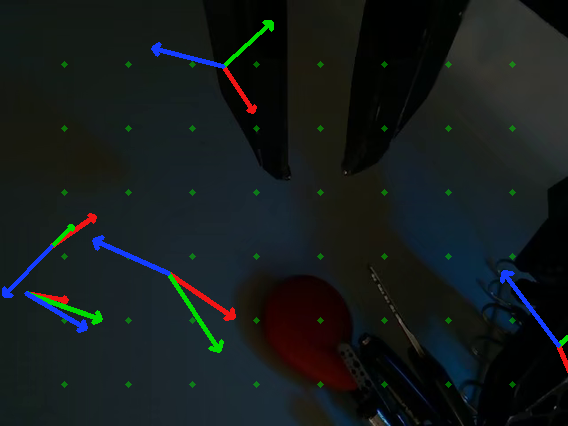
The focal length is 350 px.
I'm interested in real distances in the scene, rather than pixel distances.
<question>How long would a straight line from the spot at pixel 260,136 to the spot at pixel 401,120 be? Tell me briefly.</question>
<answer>Best guess: 34 millimeters.</answer>
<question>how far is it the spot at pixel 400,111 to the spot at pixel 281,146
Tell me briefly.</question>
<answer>Approximately 30 millimeters.</answer>
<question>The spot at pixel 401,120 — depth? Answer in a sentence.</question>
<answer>It's roughly 83 millimeters from the lens.</answer>
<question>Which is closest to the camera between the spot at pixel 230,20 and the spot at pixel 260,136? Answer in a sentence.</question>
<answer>The spot at pixel 230,20 is closest.</answer>
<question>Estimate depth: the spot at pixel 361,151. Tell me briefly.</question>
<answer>Around 91 millimeters.</answer>
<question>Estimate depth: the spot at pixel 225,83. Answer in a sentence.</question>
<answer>The depth is 76 millimeters.</answer>
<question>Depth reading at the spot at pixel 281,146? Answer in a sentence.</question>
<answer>I'd say 92 millimeters.</answer>
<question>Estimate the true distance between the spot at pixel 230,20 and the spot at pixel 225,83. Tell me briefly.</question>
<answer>Straight line: 14 millimeters.</answer>
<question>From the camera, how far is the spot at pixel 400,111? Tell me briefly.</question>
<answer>Close to 79 millimeters.</answer>
